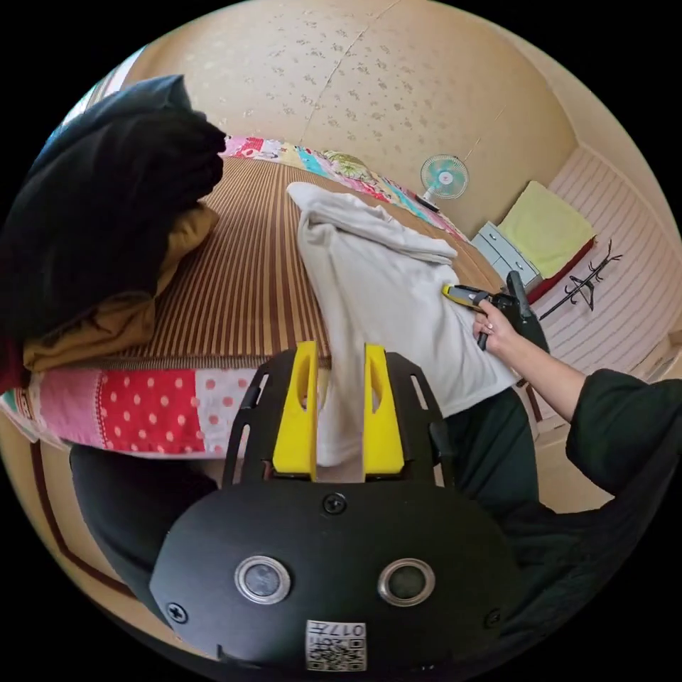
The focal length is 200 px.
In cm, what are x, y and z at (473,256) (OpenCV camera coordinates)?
(104.8, -75.1, 132.1)

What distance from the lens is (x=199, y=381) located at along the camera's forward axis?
8.72 inches

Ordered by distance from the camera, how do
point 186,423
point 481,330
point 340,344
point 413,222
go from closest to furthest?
1. point 186,423
2. point 340,344
3. point 481,330
4. point 413,222

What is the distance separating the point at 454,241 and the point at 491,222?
2448 millimetres

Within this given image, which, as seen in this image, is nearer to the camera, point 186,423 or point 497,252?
point 186,423

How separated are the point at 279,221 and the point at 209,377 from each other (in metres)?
0.476

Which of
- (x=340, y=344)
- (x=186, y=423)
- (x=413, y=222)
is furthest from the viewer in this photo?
(x=413, y=222)

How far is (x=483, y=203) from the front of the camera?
2151 mm

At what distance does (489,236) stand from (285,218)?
11.526 feet

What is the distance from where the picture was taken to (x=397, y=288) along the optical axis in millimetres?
485

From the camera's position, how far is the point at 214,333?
0.839 ft

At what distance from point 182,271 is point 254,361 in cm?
24.0

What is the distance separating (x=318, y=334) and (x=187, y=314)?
8.62 inches

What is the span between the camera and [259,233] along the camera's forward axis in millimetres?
420

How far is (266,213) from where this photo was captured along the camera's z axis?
483 millimetres

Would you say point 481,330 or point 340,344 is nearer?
point 340,344

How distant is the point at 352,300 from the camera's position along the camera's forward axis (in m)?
0.401

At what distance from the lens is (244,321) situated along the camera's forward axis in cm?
28.7

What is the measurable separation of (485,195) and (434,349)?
3.433 metres

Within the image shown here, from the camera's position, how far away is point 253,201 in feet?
1.637

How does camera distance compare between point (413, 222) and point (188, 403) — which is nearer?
point (188, 403)

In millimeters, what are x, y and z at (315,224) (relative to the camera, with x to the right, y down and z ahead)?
(-82, -351, 494)

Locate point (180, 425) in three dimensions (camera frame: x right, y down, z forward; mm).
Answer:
(-215, 99, 197)
